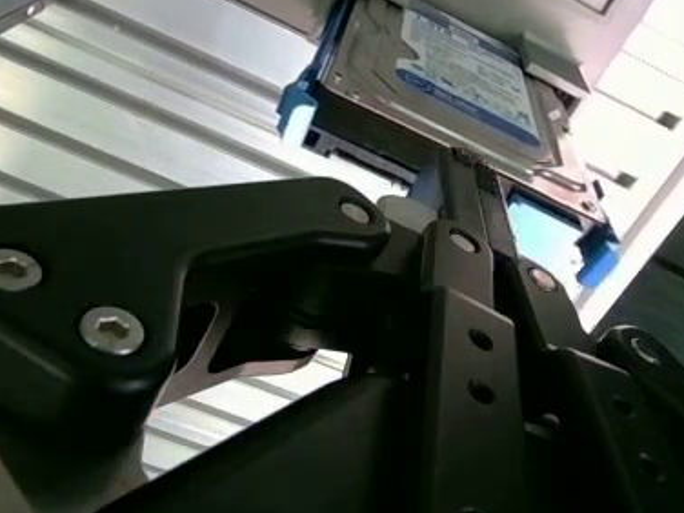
Question: The spot at column 426, row 2 or the spot at column 277, row 499: which one is farther away from the camera?
Answer: The spot at column 426, row 2

Question: The spot at column 297, row 359 or the spot at column 468, row 133: which one is farther away from the camera?
Answer: The spot at column 468, row 133

Question: The spot at column 495, row 432 or the spot at column 630, row 10: which one is farther away from the camera?
Answer: The spot at column 630, row 10

Question: How far is the spot at column 675, row 122 from me, looking through this camera in meters?
Answer: 0.365m

